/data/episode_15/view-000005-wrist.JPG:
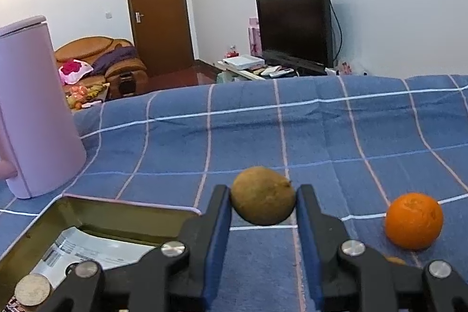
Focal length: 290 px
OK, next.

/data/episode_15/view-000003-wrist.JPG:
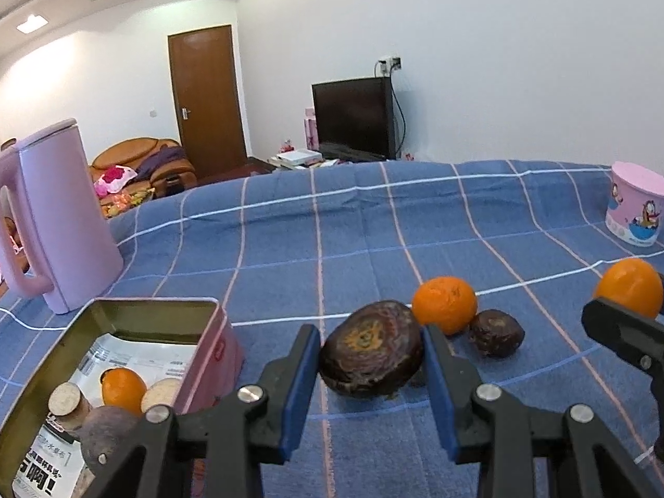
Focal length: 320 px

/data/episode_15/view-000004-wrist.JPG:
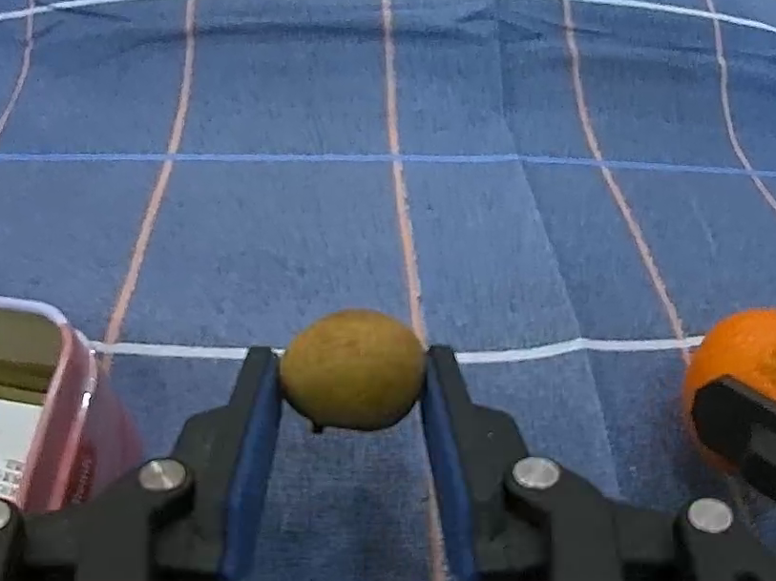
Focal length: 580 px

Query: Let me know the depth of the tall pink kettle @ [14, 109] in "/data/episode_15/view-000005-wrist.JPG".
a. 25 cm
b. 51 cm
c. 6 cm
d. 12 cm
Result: a.
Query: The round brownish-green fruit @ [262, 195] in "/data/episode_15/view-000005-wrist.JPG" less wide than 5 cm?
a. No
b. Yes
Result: b.
